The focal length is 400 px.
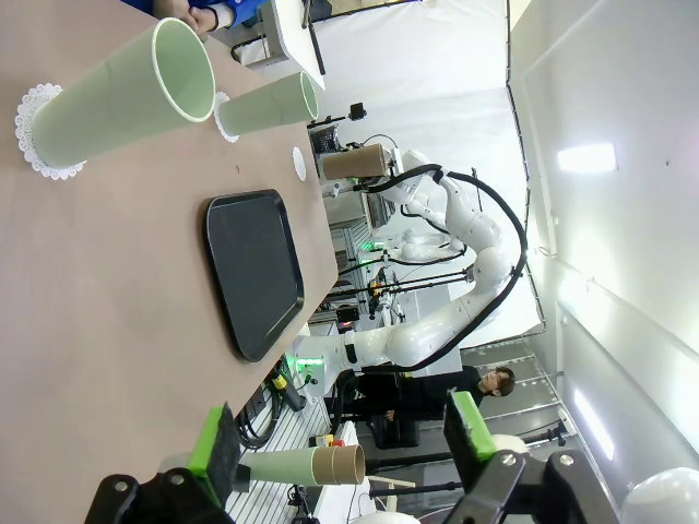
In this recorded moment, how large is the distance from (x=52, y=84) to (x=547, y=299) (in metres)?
4.751

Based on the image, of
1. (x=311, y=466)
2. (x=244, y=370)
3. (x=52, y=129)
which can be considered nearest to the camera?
(x=52, y=129)

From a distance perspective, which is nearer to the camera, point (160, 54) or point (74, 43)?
point (160, 54)

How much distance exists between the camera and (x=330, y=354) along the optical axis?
1.085 metres

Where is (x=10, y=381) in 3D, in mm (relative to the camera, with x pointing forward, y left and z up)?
(202, 237, -80)

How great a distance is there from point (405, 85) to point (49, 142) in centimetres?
335.7

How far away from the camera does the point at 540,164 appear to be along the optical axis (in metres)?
3.846

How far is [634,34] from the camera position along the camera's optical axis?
1.806 m

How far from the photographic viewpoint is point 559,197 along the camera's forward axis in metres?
3.583

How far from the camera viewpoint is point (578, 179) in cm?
315.6

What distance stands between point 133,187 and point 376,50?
3.122 m

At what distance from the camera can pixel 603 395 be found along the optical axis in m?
3.131

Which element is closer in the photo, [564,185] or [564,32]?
[564,32]

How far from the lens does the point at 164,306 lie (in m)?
0.425

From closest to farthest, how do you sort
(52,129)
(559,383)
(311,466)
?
1. (52,129)
2. (311,466)
3. (559,383)

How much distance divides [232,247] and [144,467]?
1.281ft

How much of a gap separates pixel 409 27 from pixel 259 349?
10.194ft

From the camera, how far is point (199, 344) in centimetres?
48.1

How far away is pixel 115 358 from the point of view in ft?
1.067

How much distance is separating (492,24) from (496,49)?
0.241 meters

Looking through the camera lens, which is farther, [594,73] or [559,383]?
[559,383]

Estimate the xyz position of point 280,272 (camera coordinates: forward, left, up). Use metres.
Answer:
(0.849, 0.135, -0.006)

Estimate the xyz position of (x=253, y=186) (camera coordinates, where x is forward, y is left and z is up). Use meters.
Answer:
(0.796, 0.184, 0.173)
